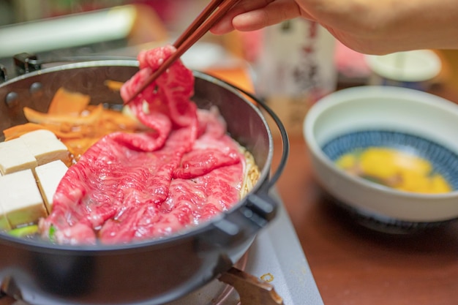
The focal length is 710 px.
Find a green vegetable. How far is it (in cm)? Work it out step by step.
Position in the image: (24, 231)
Edges: (8, 233), (37, 228)
Size in the image = sqrt((37 - 8)^2 + (233 - 228)^2) = 29 px
Real size ≈ 2.2 cm
Depth = focal length * real size / size in the image = 710 * 2.2 / 29 = 53.9 cm
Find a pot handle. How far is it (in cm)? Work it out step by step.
Position in the image: (252, 201)
Edges: (233, 243), (277, 116)
Size in the image = sqrt((277 - 233)^2 + (243 - 116)^2) = 134 px
Real size ≈ 9.2 cm
Depth = focal length * real size / size in the image = 710 * 9.2 / 134 = 48.7 cm
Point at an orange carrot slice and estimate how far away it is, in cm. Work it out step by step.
Position in the image: (68, 102)
Edges: (49, 105), (90, 99)
Size in the image = sqrt((90 - 49)^2 + (105 - 99)^2) = 41 px
Real size ≈ 3.9 cm
Depth = focal length * real size / size in the image = 710 * 3.9 / 41 = 67.5 cm
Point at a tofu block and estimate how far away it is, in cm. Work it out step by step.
Position in the image: (50, 180)
Edges: (47, 211), (53, 161)
Size in the image = sqrt((53 - 47)^2 + (211 - 161)^2) = 50 px
Real size ≈ 3.9 cm
Depth = focal length * real size / size in the image = 710 * 3.9 / 50 = 55.4 cm
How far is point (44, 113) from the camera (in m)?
0.655
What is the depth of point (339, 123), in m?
0.804
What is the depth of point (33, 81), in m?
0.631
